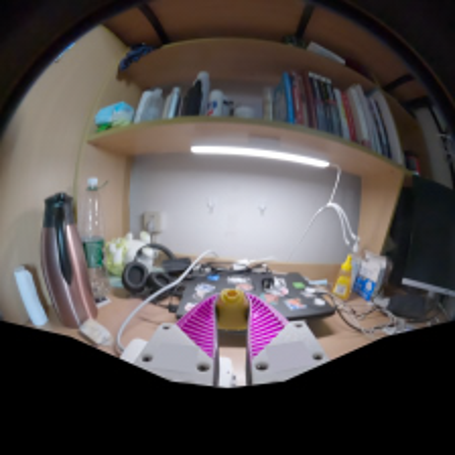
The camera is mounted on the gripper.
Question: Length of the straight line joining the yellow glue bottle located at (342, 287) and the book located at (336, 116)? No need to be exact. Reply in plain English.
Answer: The 3D distance between the yellow glue bottle located at (342, 287) and the book located at (336, 116) comes to 21in.

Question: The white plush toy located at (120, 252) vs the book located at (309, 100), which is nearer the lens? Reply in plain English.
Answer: Of the white plush toy located at (120, 252) and the book located at (309, 100), the camera is closer to the book.

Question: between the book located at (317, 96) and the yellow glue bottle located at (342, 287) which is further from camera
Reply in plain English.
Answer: Out of the book located at (317, 96) and the yellow glue bottle located at (342, 287), the one further from the camera is the yellow glue bottle.

